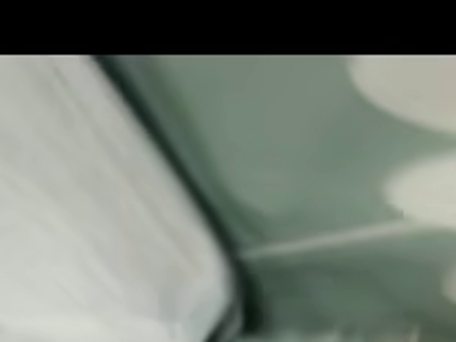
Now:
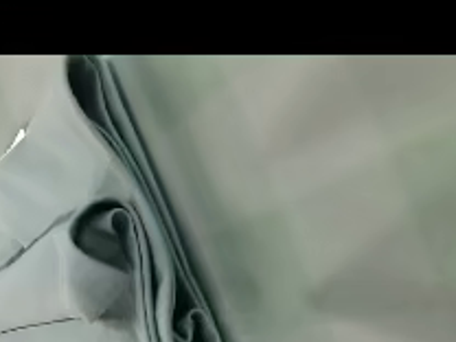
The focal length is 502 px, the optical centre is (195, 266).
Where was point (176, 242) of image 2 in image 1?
out of view
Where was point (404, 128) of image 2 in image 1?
out of view
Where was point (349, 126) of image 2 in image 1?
out of view
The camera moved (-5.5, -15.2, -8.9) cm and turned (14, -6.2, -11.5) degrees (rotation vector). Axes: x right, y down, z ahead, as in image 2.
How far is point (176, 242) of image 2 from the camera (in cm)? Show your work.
Match in image 1: out of view, so can't triangulate
Depth ≈ 21.5 cm
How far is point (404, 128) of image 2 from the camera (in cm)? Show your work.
Match in image 1: out of view, so can't triangulate
Depth ≈ 12.8 cm
